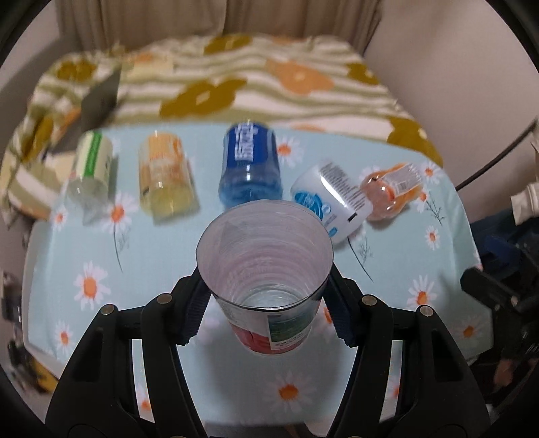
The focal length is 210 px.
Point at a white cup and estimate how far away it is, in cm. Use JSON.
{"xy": [327, 199], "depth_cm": 20.9}
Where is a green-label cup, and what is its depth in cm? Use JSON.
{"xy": [91, 168], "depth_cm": 17.7}
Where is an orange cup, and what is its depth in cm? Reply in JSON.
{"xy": [394, 189], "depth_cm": 21.8}
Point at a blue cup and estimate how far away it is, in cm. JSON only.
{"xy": [251, 168], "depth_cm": 20.7}
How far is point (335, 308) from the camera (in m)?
0.083
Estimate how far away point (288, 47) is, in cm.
90.8
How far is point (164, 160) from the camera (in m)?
0.198
